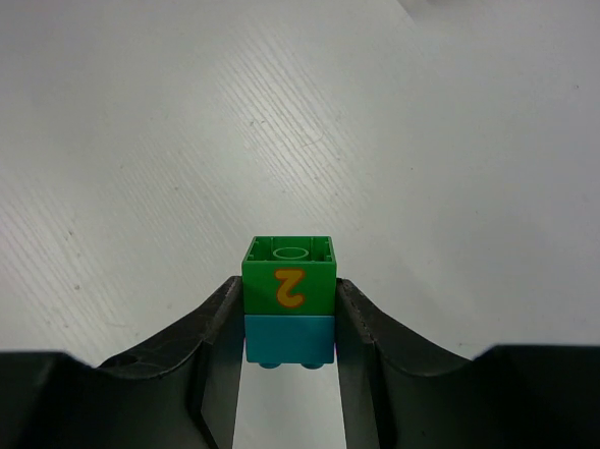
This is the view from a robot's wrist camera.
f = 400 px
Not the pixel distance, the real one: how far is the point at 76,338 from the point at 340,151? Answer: 210 millimetres.
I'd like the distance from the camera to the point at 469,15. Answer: 305 millimetres.
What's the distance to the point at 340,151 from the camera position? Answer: 279 millimetres.
